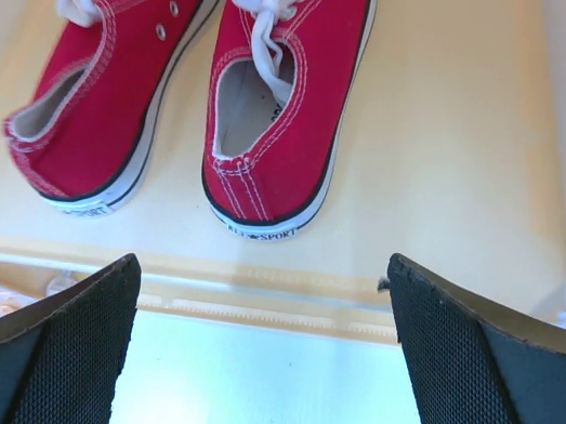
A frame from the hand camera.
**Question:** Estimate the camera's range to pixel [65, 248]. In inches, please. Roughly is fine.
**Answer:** 9

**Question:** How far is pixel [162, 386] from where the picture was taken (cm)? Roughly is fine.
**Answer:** 34

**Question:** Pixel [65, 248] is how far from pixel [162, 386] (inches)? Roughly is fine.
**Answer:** 7

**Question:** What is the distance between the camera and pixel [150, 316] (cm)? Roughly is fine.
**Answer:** 36

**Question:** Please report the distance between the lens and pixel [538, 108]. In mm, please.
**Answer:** 235

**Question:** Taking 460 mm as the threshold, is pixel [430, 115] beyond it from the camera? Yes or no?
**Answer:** no

